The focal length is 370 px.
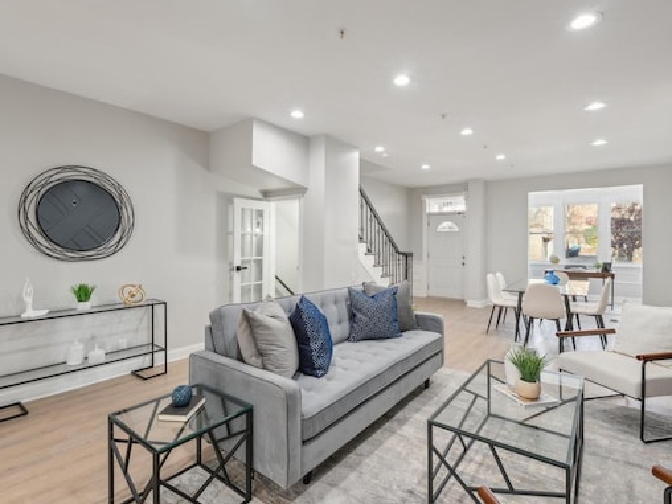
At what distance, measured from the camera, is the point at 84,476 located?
2.11 meters

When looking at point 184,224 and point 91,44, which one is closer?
point 91,44

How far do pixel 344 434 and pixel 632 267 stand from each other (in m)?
8.42

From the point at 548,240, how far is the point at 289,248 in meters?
6.04

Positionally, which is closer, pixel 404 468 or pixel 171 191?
pixel 404 468

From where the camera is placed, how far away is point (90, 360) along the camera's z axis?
3313 mm

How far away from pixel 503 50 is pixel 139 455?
3.72m

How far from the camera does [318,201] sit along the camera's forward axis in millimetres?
4657

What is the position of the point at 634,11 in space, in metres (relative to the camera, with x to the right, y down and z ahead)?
(1.78, -1.44, 2.21)

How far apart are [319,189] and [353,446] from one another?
3051mm

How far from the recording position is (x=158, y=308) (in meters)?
4.05

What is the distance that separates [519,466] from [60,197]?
412 cm

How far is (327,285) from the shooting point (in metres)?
4.65

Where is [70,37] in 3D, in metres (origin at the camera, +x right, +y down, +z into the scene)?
(-1.83, -1.48, 2.44)

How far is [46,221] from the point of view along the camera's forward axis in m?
3.17

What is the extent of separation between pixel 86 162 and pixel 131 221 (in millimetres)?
687

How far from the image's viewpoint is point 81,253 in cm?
340

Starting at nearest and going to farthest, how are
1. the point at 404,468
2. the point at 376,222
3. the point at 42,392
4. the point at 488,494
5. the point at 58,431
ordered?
the point at 488,494, the point at 404,468, the point at 58,431, the point at 42,392, the point at 376,222

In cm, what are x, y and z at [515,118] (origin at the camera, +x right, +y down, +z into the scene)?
(200, -150, 413)

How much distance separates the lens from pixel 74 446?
2421 millimetres

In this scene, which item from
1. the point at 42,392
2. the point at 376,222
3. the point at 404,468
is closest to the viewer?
the point at 404,468

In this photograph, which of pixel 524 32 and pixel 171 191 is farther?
pixel 171 191

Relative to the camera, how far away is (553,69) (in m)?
2.97
